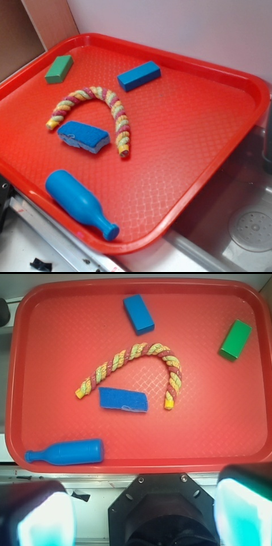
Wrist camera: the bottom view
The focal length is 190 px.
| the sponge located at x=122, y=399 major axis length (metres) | 0.07 |
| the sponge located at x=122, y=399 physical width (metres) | 0.03 |
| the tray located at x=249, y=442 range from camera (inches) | 11 |
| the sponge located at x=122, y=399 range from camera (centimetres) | 27 |
